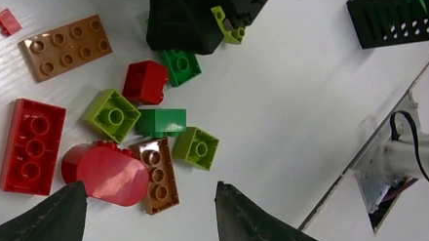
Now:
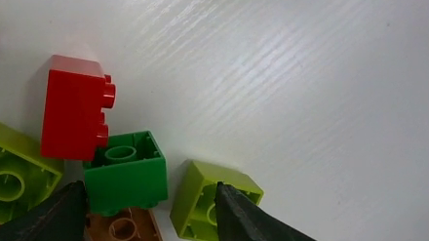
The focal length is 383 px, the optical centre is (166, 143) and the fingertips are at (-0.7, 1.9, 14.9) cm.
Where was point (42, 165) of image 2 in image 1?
[133, 107]
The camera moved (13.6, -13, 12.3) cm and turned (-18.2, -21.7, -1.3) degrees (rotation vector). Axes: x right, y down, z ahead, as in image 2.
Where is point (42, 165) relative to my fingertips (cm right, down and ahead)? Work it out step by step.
In image 1: (133, 107)
Lens distortion: small
With the camera's turn undone = (133, 107) rotated by (18.2, 21.7, 1.3) degrees = (289, -29)
Shift in x = 289 - 42 = 247 px
Pixels from centre = 289 - 166 = 123 px
Depth = (focal length * move right - pixels from centre * move ahead) / shift = (383 * 13.6 - 123 * 12.3) / 247 = (5208.8 - 1512.9) / 247 = 3695.9 / 247 = 15.0 cm
Right of the camera = (x - centre x) * depth / focal length = (42 - 166) * 15.0 / 383 = -4.9 cm
Down from the camera = (y - centre y) * depth / focal length = (165 - 143) * 15.0 / 383 = 0.9 cm
From the fingertips = (right, down, depth) - fingertips = (-4.9, 0.9, 15.0) - (-0.7, 1.9, 14.9) = (-4.2, -1.0, 0.1) cm
Would the fingertips close on that exact spot? maybe
